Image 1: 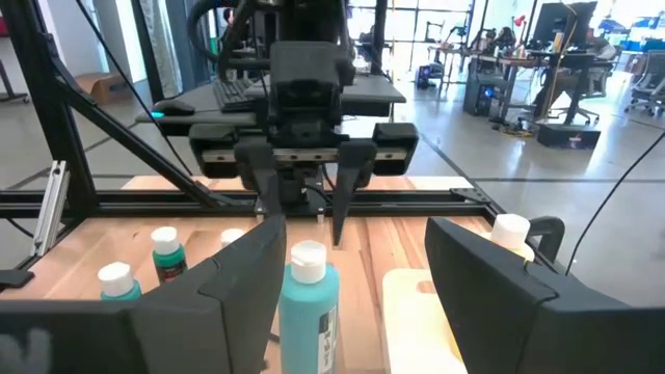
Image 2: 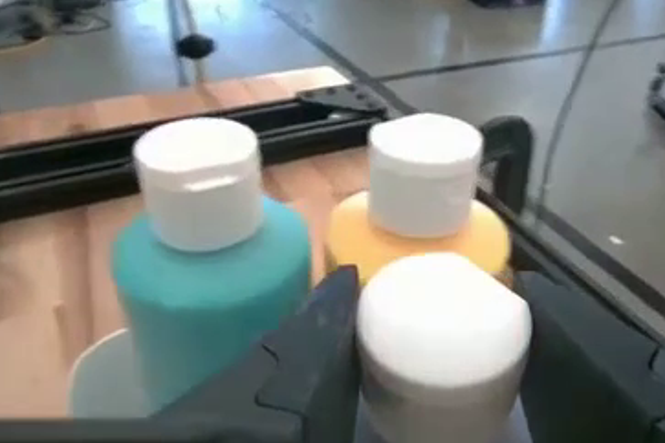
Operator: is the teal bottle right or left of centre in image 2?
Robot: left
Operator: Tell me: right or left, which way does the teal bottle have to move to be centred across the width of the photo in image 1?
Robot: right
